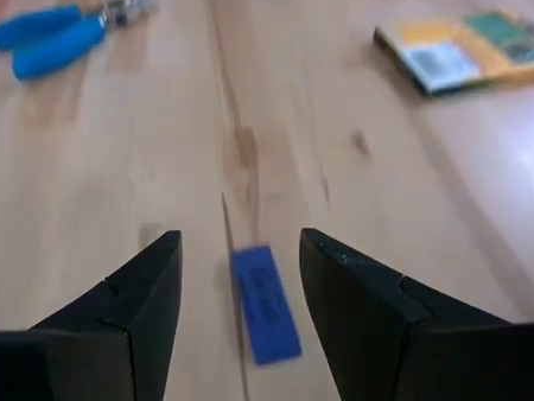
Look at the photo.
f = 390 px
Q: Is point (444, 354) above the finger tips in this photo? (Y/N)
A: N
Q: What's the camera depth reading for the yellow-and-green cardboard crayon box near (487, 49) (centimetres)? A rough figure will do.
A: 27
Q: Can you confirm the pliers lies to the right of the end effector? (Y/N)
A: N
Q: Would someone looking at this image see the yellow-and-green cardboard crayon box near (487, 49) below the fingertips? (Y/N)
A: N
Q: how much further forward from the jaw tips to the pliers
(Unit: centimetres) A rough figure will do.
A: 23
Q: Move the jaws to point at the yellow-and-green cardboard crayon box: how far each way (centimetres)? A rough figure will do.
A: 18 right, 5 up
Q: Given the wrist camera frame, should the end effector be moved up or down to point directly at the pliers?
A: up
